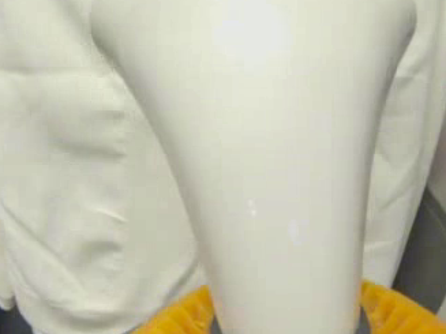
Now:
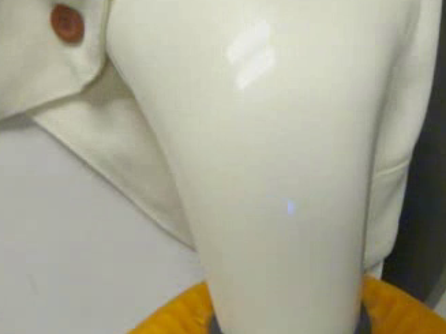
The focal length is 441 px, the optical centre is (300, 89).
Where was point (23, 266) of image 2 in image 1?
out of view
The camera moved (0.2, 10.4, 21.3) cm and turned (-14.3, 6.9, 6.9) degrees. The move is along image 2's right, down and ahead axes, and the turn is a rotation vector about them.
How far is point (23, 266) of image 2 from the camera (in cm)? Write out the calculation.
In image 1: out of view, so can't triangulate
Estimated depth ≈ 15.8 cm
